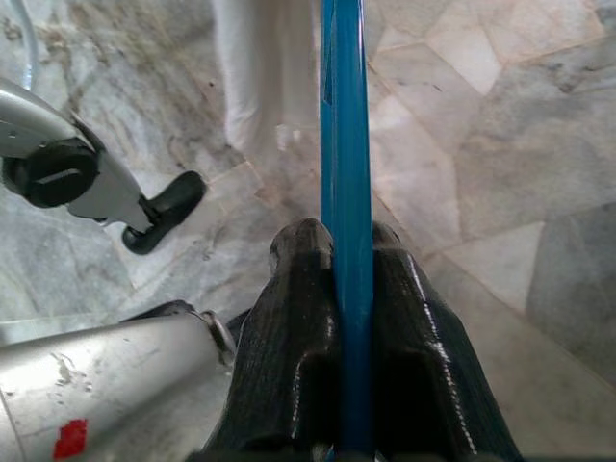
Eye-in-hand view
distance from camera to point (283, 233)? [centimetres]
8.9 centimetres

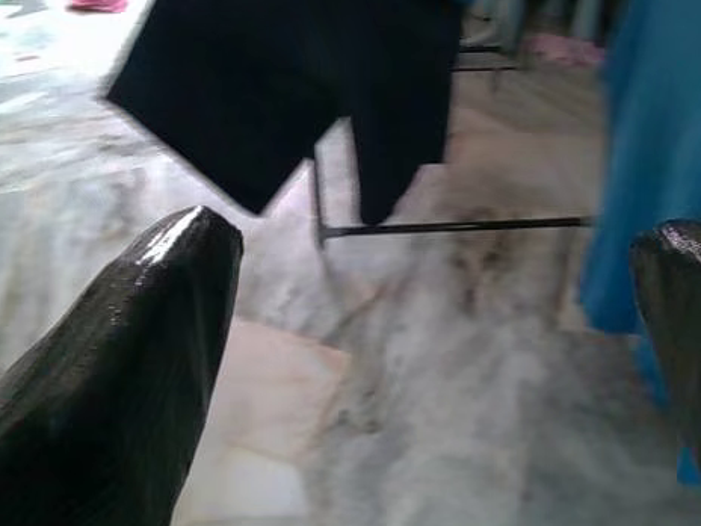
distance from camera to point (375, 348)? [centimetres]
101.6 centimetres

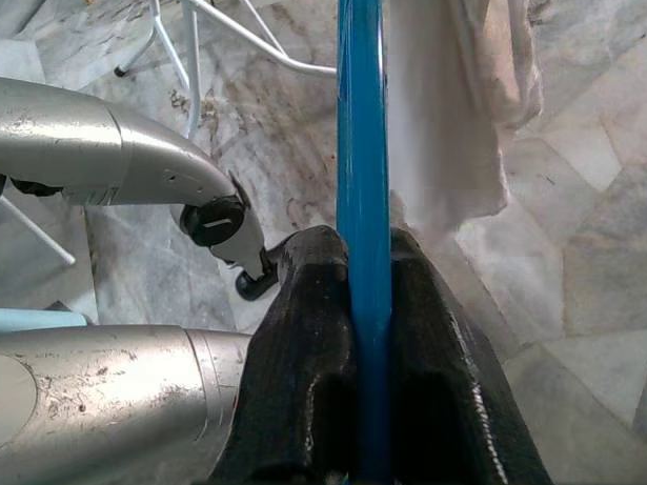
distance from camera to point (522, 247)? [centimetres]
78.1 centimetres

